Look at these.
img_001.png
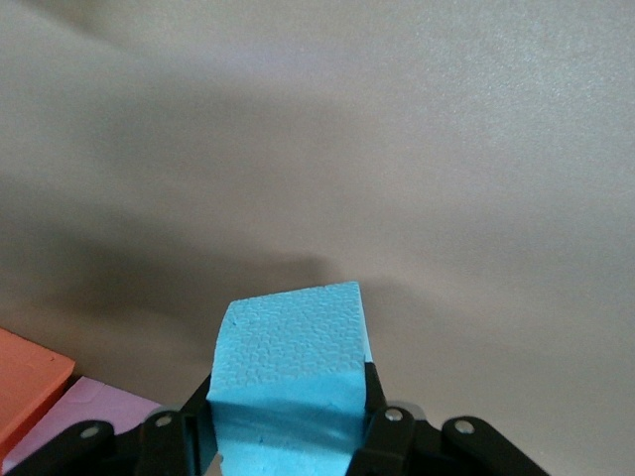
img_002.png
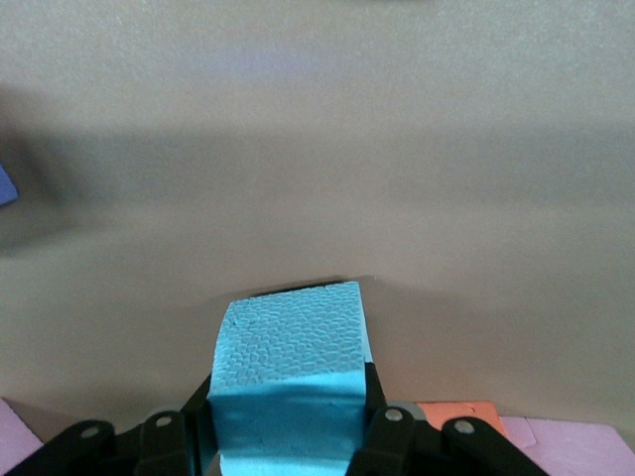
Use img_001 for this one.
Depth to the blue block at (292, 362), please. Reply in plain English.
From where the picture was taken, the blue block at (292, 362) is about 12.3 cm away.
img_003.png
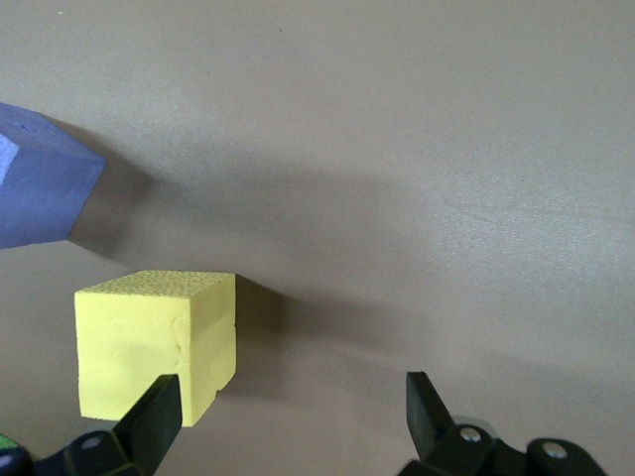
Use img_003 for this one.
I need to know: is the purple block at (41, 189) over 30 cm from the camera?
No.
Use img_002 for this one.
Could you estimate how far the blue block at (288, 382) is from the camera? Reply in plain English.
The distance from the camera to the blue block at (288, 382) is 12.3 cm.
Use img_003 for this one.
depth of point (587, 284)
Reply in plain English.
The photo places point (587, 284) at a depth of 20.2 cm.
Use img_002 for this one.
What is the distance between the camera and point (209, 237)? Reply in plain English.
The photo places point (209, 237) at a depth of 17.9 cm.
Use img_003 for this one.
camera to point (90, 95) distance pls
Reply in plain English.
Point (90, 95) sits 23.2 cm from the camera.
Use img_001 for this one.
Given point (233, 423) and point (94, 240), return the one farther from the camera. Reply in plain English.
Between point (233, 423) and point (94, 240), the more distant from the lens is point (94, 240).
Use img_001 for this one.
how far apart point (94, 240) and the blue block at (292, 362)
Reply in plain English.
In the real scene, point (94, 240) and the blue block at (292, 362) are separated by 14.7 cm, point to point.
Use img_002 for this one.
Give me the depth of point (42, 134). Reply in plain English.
Point (42, 134) appears at a camera distance of 16.4 cm.
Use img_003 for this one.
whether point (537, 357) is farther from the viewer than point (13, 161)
Yes.
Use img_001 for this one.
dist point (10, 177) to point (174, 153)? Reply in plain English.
A string stretched from point (10, 177) to point (174, 153) would measure 9.1 cm.
